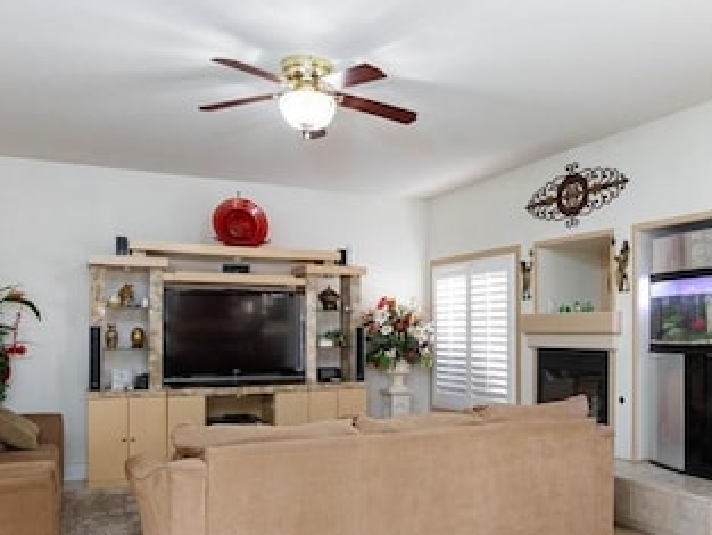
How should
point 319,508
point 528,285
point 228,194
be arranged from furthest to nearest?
point 228,194 > point 528,285 > point 319,508

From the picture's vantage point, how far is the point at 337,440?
10.4 feet

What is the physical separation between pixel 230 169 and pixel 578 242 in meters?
3.16

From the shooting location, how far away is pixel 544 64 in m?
3.82

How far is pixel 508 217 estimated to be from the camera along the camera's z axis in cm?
632

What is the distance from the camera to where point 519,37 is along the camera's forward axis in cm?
349

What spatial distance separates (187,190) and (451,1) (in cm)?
430

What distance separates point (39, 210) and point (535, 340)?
4405mm

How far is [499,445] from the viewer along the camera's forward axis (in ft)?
11.3

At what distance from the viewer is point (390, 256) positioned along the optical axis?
7.60m

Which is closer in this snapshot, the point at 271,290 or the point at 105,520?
the point at 105,520

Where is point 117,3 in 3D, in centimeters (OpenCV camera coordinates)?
(-102, -115, 337)

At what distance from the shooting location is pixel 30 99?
4.81 m

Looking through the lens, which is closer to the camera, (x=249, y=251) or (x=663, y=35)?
(x=663, y=35)

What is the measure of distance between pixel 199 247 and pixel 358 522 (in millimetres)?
3900

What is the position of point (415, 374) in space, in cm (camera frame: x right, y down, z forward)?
(66, 116, 743)

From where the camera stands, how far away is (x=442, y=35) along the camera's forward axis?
3.51 metres

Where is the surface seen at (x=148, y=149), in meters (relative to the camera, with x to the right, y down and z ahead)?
(-1.60, -0.92, 5.95)

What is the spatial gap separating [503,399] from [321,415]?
1.70m

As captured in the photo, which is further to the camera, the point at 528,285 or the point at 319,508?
the point at 528,285

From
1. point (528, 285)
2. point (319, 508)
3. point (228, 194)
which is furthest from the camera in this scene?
point (228, 194)

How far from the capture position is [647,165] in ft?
15.6

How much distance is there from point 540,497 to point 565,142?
2897 millimetres
